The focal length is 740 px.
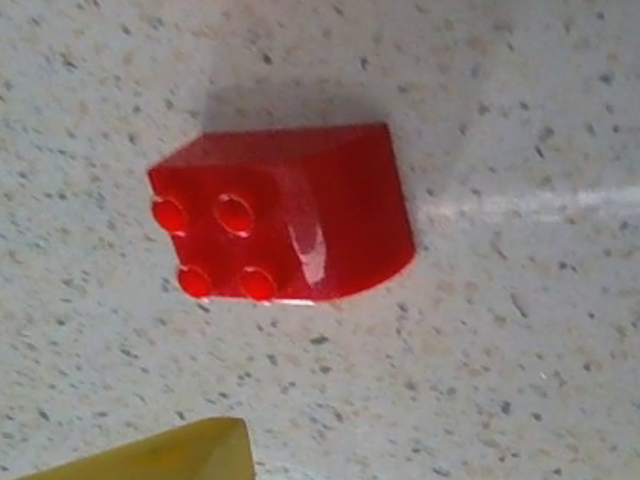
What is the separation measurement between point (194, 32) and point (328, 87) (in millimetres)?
32

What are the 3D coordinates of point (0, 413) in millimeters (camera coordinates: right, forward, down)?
(-109, 280, 59)

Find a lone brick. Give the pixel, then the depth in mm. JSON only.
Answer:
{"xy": [281, 213], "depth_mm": 146}

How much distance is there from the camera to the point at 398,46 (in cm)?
13.7

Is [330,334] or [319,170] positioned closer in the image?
[319,170]

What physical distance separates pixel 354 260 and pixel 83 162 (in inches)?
3.26

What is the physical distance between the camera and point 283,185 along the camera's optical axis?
5.64 inches

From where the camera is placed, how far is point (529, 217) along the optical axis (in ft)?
0.469

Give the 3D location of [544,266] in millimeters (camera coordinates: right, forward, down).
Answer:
(46, 147, 6)

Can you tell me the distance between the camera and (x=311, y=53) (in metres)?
0.147

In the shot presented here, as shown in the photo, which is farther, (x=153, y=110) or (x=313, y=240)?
(x=153, y=110)

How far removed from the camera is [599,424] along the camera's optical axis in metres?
0.161

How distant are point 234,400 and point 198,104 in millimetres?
89

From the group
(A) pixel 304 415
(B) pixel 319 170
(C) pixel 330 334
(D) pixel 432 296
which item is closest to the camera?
(B) pixel 319 170

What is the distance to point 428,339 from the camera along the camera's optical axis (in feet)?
0.563

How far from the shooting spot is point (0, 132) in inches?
7.99

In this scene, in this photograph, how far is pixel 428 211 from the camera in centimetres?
15.3

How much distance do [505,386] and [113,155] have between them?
0.358ft
